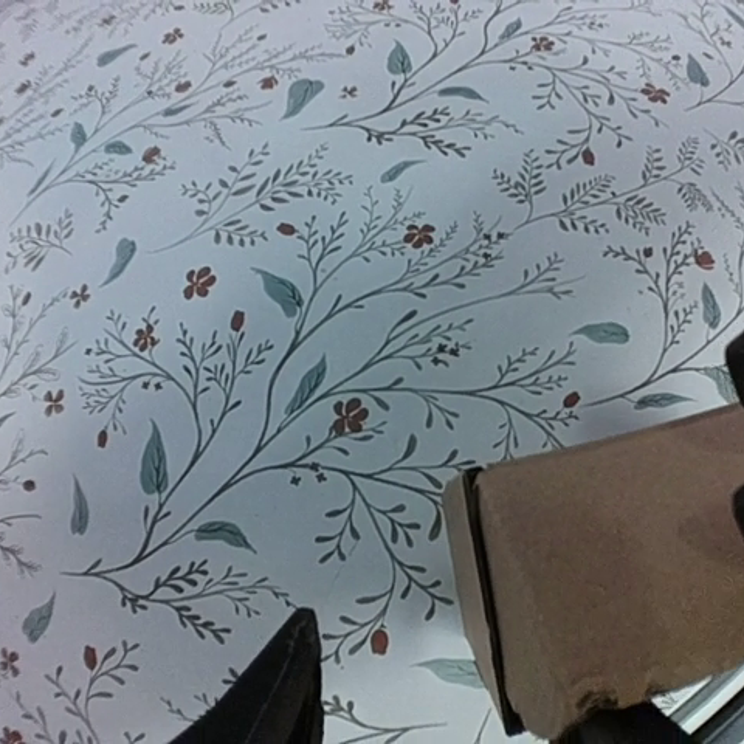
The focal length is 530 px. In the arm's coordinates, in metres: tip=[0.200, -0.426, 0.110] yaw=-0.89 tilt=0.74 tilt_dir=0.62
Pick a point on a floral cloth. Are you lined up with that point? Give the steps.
Floral cloth: at (292, 262)
Going straight down, the gripper lands at: (420, 582)
Error right in the picture ~ -0.061 m
Error up in the picture ~ 0.137 m
Picture right, in the arm's axes = (cos(yaw), sin(yaw)) = (cos(-0.89), sin(-0.89)) = (0.629, -0.777)
Picture up, in the arm's axes = (-sin(yaw), cos(yaw)) = (0.777, 0.629)
Move = error right * picture right + error up * picture up = -0.061 * (0.629, -0.777) + 0.137 * (0.777, 0.629) = (0.068, 0.134) m
New position = tip + move = (0.200, -0.426) + (0.068, 0.134) = (0.268, -0.292) m
Distance to move = sqrt(0.068**2 + 0.134**2) = 0.150 m
Lined up (within 0.02 m)? 0.150 >= 0.02, so no
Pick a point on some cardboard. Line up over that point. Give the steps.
Cardboard: at (630, 592)
Going straight down, the gripper lands at: (420, 582)
Error right in the picture ~ 0.030 m
Error up in the picture ~ 0.010 m
Picture right, in the arm's axes = (cos(yaw), sin(yaw)) = (cos(-0.89), sin(-0.89)) = (0.629, -0.777)
Picture up, in the arm's axes = (-sin(yaw), cos(yaw)) = (0.777, 0.629)
Move = error right * picture right + error up * picture up = 0.030 * (0.629, -0.777) + 0.010 * (0.777, 0.629) = (0.027, -0.017) m
New position = tip + move = (0.200, -0.426) + (0.027, -0.017) = (0.227, -0.443) m
Distance to move = sqrt(0.027**2 + (-0.017)**2) = 0.032 m
Lined up to begin with (within 0.02 m)? 0.032 >= 0.02, so no
